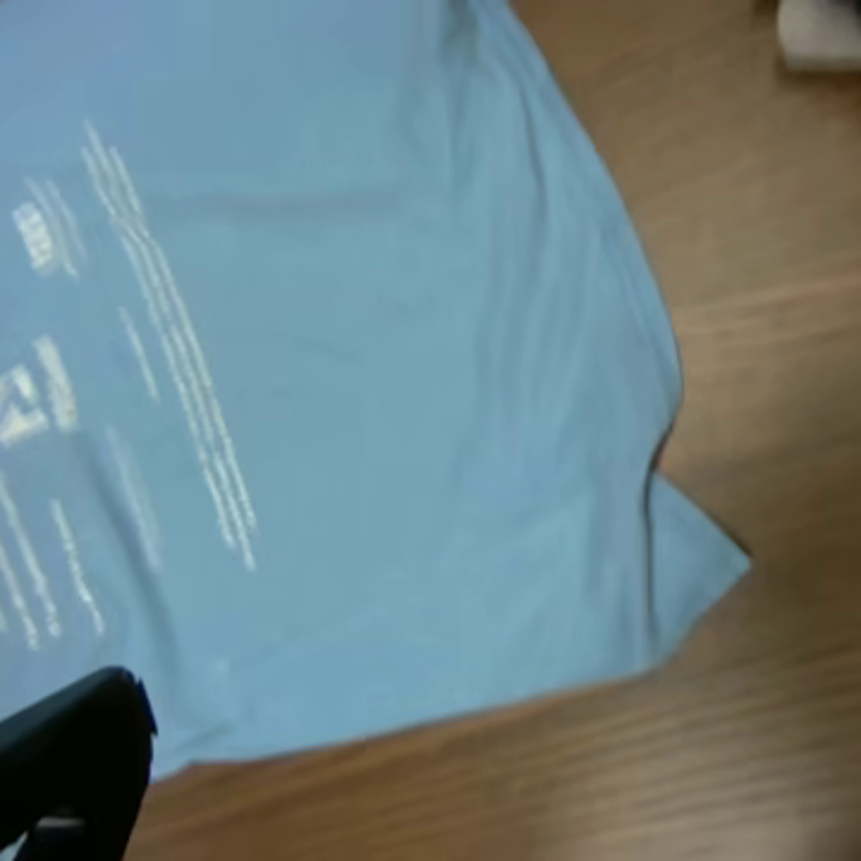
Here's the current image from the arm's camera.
side offset from the fingertips to the cloth at x=218, y=359 - 0.164m to the left
forward reach from the jaw tips to the cloth at x=218, y=359 - 0.331m
